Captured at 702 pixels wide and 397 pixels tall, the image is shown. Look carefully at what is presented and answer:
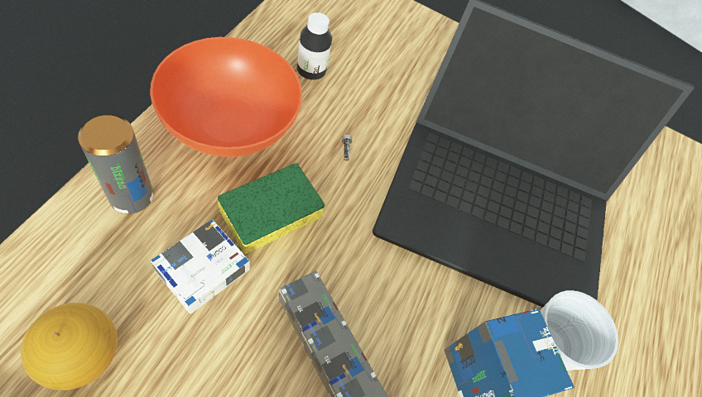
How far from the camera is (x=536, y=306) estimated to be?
0.643m

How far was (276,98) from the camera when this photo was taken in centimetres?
71.4

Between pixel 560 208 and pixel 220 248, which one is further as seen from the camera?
pixel 560 208

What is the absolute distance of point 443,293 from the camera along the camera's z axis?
62.9cm

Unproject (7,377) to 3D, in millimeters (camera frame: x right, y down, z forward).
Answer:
(-349, 182, 498)

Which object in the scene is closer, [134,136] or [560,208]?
[134,136]

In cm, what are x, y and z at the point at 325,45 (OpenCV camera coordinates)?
(-3.7, -22.6, 72.0)

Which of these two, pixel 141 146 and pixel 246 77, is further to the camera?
pixel 246 77

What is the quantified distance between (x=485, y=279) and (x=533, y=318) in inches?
5.56

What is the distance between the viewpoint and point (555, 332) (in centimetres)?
62.5

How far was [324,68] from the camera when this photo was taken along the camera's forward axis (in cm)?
76.3

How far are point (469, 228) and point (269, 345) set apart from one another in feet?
1.006

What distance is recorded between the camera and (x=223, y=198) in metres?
0.605

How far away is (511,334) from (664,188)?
1.592ft

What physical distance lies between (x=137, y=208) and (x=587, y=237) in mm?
607

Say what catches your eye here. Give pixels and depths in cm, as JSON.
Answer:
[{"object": "cup", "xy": [580, 330], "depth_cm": 59.4}, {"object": "bottle", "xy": [314, 47], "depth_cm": 71.6}, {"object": "box", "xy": [200, 265], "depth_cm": 56.1}, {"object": "bowl", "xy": [226, 96], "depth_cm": 72.1}]

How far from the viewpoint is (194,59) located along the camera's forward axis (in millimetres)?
694

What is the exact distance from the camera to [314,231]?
641 millimetres
